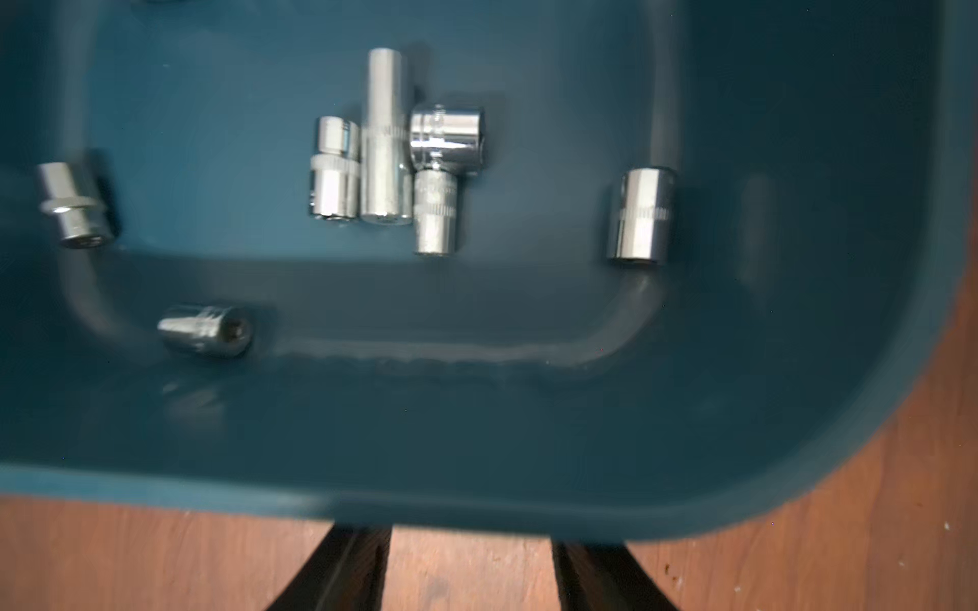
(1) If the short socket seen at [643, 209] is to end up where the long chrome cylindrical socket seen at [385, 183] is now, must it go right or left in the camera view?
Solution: left
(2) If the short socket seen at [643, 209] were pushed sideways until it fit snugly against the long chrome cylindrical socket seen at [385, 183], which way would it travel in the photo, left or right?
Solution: left
